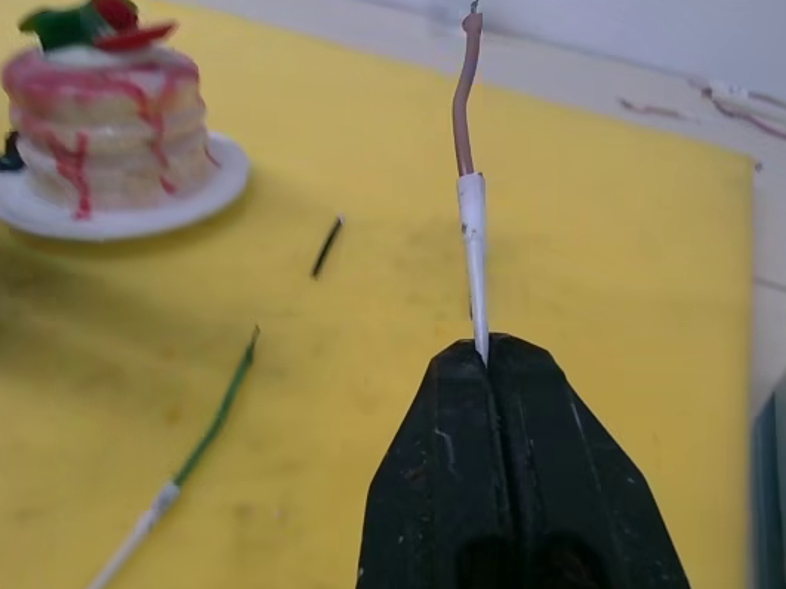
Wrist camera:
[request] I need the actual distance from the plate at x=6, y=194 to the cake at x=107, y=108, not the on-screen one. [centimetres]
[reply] Straight-line distance, the plate at x=6, y=194 to the cake at x=107, y=108: 7.1 centimetres.
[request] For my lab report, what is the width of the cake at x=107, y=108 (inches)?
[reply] The cake at x=107, y=108 has a width of 3.2 inches.
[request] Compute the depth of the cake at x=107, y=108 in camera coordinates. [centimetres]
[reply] The depth of the cake at x=107, y=108 is 23.7 centimetres.
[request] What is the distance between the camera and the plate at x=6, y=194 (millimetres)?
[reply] Relative to the camera, the plate at x=6, y=194 sits at a depth of 260 millimetres.
